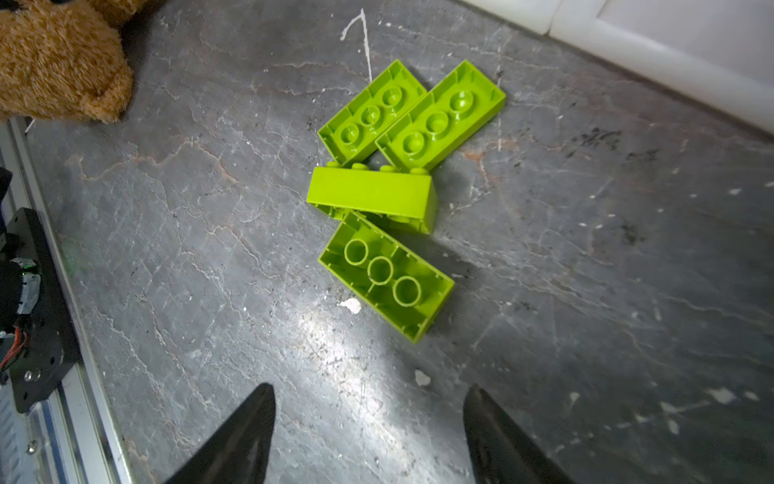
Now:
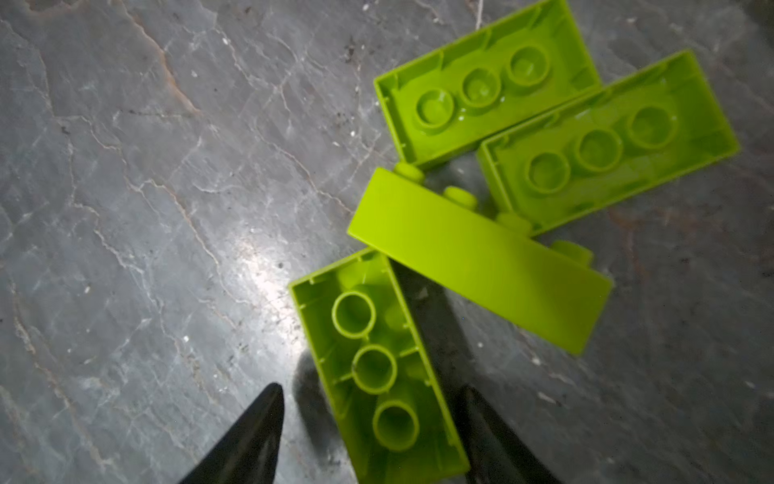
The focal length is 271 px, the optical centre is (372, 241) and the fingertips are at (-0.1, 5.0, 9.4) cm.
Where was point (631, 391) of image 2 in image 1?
[509, 254]
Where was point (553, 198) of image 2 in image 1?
[421, 155]
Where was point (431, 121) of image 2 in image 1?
[350, 141]
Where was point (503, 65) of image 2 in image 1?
[379, 101]
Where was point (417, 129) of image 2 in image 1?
[345, 147]
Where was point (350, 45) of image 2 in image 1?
[309, 121]
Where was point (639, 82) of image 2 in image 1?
[447, 83]
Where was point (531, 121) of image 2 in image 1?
[396, 122]
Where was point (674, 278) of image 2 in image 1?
[514, 177]
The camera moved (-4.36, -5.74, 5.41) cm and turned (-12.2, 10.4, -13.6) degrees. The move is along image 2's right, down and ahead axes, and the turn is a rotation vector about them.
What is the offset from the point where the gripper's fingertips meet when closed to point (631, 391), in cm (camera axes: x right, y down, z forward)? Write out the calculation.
In image 1: (509, 254)
Lens distortion: small
With the camera's turn undone = (509, 254) rotated by (12.2, -10.4, 13.6) degrees = (453, 222)
Shift in x = 453 - 631 = -178 px
Pixels from centre = 453 - 372 = 81 px
Depth = (focal length · move right - pixels from centre · move ahead) / shift = (271 · (-4.36) - 81 · 5.41) / (-178) = (-1181.56 - 438.21) / (-178) = -1619.77 / (-178) = 9.1 cm
Right of the camera ≈ 8.8 cm
Down from the camera ≈ 4.7 cm
From the fingertips = (right, down, depth) - fingertips = (8.8, 4.7, 9.1) - (-0.1, 5.0, 9.4) = (8.9, -0.3, -0.3) cm
Would the fingertips close on that exact spot? no
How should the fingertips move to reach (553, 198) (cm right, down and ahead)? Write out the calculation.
In image 1: (421, 155)
Lens distortion: small
With the camera's turn undone = (421, 155) rotated by (12.2, -10.4, 13.6) degrees = (401, 99)
Shift in x = 401 - 553 = -152 px
Pixels from centre = 401 - 372 = 29 px
Depth = (focal length · move right - pixels from centre · move ahead) / shift = (271 · (-4.36) - 29 · 5.41) / (-152) = (-1181.56 - 156.89) / (-152) = -1338.45 / (-152) = 8.8 cm
Right of the camera = (x - centre x) · depth / focal length = (553 - 372) · 8.8 / 271 = 5.9 cm
Down from the camera = (y - centre y) · depth / focal length = (198 - 241) · 8.8 / 271 = -1.4 cm
From the fingertips = (right, down, depth) - fingertips = (5.9, -1.4, 8.8) - (-0.1, 5.0, 9.4) = (6.0, -6.4, -0.6) cm
Would the fingertips close on that exact spot? no
